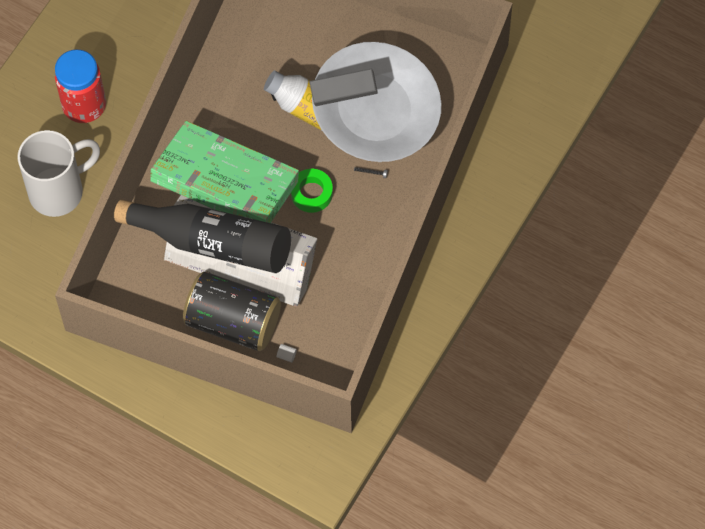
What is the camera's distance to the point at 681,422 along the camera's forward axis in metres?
4.271

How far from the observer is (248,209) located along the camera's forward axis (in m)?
3.331

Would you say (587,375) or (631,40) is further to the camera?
(587,375)

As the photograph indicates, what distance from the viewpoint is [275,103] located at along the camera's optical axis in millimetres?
3517

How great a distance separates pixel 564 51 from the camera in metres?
3.549

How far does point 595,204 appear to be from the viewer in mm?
4428

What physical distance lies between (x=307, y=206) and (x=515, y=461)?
96.1 centimetres

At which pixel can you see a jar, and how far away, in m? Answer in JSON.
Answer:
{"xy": [80, 86], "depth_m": 3.412}

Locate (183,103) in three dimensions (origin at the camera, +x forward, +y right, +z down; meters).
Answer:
(3.519, -0.229, -0.218)

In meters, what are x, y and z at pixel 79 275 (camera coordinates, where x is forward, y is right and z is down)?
(3.325, -0.349, 0.014)

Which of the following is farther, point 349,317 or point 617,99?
point 617,99

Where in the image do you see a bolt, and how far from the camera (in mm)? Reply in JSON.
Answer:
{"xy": [371, 171], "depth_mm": 3468}

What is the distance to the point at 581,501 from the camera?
166.12 inches

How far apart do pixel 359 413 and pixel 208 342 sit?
0.748 feet

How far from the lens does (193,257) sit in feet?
11.115

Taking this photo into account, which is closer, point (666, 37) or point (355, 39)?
point (355, 39)

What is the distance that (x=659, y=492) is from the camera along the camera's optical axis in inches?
166.31

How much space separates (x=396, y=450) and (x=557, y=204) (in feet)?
1.708

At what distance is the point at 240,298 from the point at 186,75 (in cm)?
36.5
